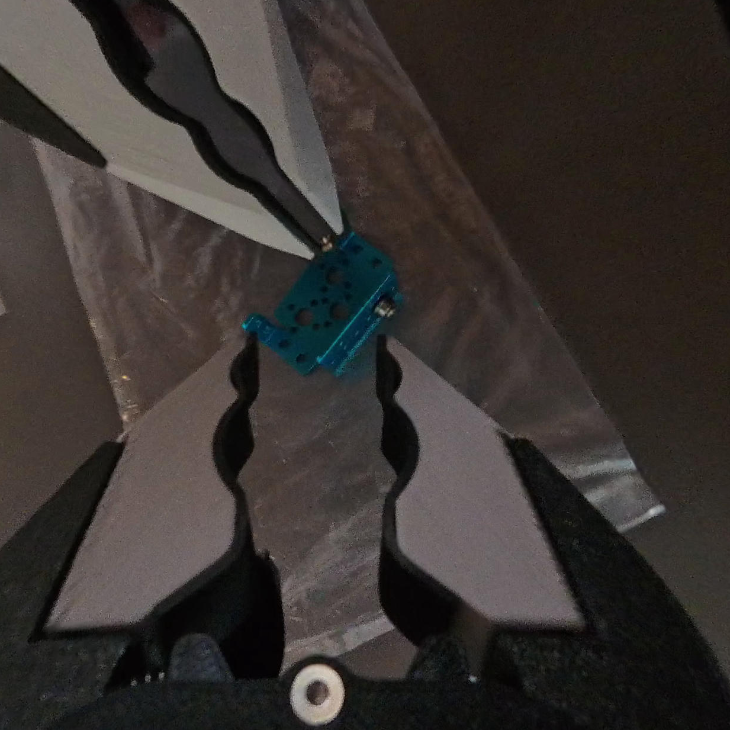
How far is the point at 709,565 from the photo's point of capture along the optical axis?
16.0cm

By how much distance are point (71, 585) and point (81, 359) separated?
17.9 cm

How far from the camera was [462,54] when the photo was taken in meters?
0.209

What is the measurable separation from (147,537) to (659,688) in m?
0.070

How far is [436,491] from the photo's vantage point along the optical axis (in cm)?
8.2

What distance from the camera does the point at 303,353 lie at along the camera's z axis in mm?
174

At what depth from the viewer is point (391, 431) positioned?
10.9 cm

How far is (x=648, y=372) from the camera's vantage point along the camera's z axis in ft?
0.574

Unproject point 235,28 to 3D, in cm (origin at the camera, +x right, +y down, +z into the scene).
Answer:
(-3.3, -8.3, 12.0)

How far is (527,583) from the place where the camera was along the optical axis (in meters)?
0.068

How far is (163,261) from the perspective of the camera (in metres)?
0.214

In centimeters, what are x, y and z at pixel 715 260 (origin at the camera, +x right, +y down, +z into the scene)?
(12.0, -3.5, 17.9)

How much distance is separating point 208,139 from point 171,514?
4.36 inches

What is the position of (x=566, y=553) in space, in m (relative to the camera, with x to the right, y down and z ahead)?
(0.030, 0.029, 0.073)

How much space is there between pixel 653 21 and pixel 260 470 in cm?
23.0

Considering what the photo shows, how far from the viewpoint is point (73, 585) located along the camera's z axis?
0.062 meters
